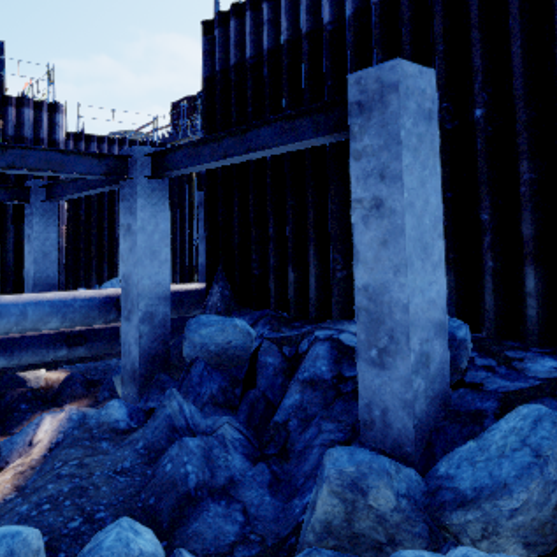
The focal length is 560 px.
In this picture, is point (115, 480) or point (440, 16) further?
point (440, 16)

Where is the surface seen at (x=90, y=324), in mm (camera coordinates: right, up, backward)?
(-3592, -813, -10554)

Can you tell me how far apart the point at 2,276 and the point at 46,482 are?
12.1m

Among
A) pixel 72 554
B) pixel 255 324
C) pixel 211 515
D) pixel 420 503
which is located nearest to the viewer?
pixel 420 503

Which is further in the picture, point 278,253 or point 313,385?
point 278,253

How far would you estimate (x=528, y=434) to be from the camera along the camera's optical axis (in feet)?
14.1

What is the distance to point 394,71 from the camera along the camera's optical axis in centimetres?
509

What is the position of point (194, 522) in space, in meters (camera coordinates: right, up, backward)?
(-0.78, -2.12, -5.25)

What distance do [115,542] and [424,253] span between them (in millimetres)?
3451

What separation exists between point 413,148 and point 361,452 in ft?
8.81

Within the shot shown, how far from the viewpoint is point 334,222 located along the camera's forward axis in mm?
8982

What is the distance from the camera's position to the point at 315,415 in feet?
21.2

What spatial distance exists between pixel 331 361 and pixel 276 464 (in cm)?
151

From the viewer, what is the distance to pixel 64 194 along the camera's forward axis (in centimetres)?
1172

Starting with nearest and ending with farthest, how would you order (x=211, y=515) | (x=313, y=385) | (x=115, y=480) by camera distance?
(x=211, y=515) < (x=115, y=480) < (x=313, y=385)

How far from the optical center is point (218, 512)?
5357mm

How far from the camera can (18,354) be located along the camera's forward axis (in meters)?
10.1

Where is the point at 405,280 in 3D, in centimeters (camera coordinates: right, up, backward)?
(111, 2, -519)

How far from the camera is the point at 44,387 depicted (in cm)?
1162

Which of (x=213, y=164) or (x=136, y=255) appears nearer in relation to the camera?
(x=213, y=164)

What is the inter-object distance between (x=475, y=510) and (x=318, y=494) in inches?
43.5

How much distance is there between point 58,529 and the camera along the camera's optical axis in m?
5.23

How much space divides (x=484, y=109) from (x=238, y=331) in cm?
442
